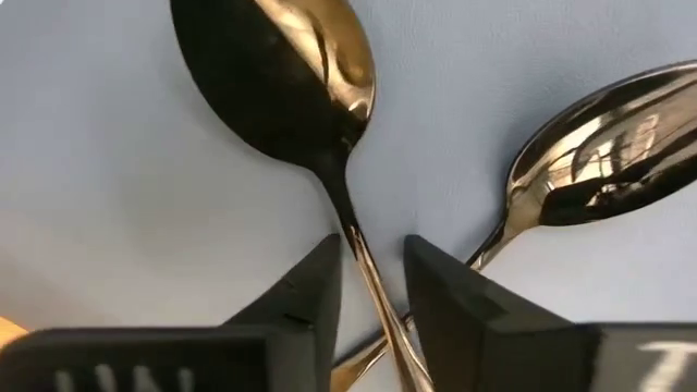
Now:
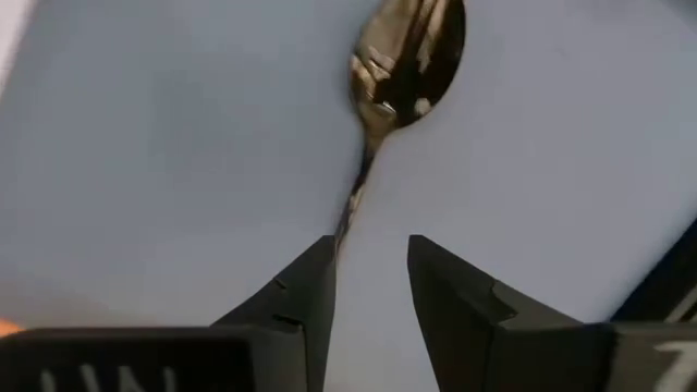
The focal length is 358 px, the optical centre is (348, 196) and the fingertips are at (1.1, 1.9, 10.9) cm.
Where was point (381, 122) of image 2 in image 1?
[525, 212]
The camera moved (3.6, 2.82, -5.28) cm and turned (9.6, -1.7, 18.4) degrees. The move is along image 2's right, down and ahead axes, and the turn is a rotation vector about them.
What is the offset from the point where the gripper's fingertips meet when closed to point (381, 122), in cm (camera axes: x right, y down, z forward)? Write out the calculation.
Same point in image 1: (525, 212)
Lens distortion: small
With the camera's turn undone = (525, 212) rotated by (-9.6, 1.7, -18.4) degrees = (545, 212)
Disparity in x = 545 − 381 = 164 px
Pixels from centre = 545 − 348 = 197 px
Depth = (focal length × move right − pixels from centre × move ahead) ÷ disparity = (358 × 3.6 − 197 × (-5.28)) ÷ 164 = (1288.8 − (-1040.16)) ÷ 164 = 2328.96 ÷ 164 = 14.2 cm
Right of the camera = (x − centre x) × depth ÷ focal length = (381 − 348) × 14.2 ÷ 358 = 1.3 cm
Down from the camera = (y − centre y) × depth ÷ focal length = (122 − 196) × 14.2 ÷ 358 = -2.9 cm
Offset = (right, down, depth) − fingertips = (1.3, -2.9, 14.2) − (1.1, 1.9, 10.9) = (0.2, -4.8, 3.3) cm
Between the fingers? no
